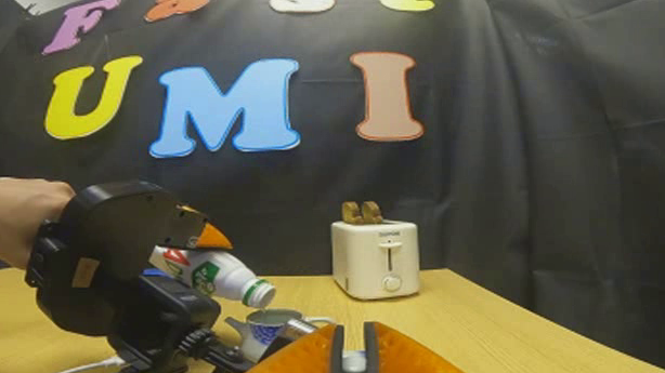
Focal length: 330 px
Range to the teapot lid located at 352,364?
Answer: about 99 mm
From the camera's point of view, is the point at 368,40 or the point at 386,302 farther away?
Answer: the point at 368,40
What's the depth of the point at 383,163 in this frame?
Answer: about 767 mm
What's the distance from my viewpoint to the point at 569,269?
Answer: about 557 mm
